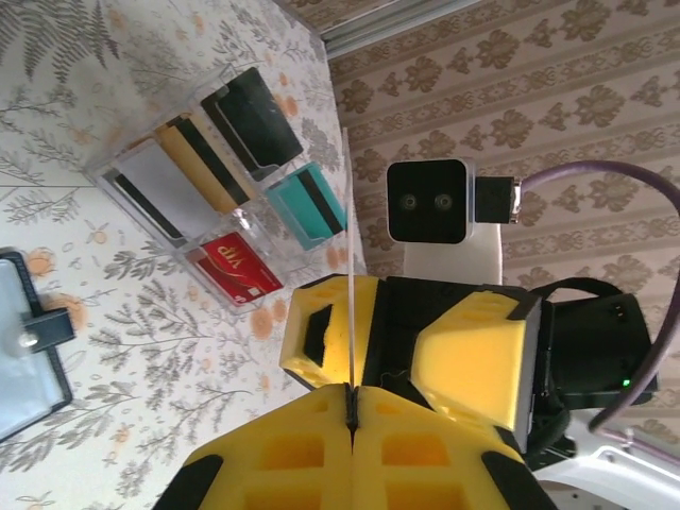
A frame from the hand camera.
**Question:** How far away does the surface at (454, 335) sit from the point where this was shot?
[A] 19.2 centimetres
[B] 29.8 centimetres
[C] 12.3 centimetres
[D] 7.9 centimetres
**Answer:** C

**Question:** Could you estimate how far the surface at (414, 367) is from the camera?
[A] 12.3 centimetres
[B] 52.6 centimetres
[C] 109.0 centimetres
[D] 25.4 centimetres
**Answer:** A

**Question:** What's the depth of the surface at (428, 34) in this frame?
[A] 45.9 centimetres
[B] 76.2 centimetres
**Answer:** B

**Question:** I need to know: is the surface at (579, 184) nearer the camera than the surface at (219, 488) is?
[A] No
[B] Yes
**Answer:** A

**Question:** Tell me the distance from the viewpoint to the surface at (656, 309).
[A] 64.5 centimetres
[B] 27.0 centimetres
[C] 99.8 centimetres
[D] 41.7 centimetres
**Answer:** A

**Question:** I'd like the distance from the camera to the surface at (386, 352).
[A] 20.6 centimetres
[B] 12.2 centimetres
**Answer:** A

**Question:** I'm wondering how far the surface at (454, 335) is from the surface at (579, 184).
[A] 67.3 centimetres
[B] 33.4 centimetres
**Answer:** A

